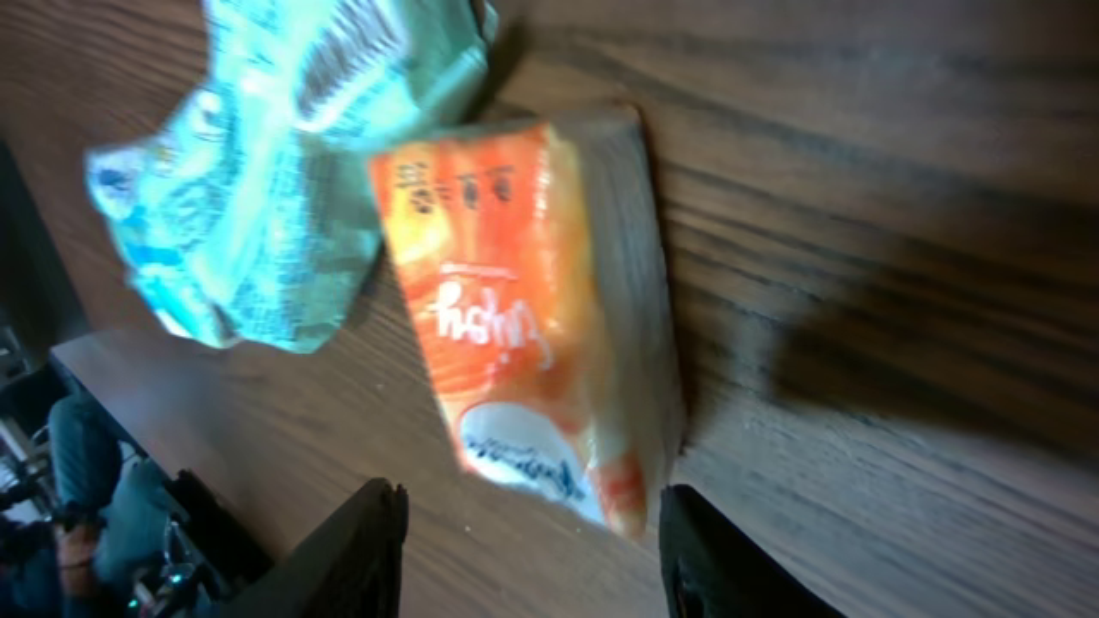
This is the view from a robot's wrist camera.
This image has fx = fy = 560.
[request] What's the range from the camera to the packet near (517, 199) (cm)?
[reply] 8.6 centimetres
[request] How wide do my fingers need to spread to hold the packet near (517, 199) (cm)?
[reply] 4.7 centimetres
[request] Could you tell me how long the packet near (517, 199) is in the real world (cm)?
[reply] 6.8 centimetres
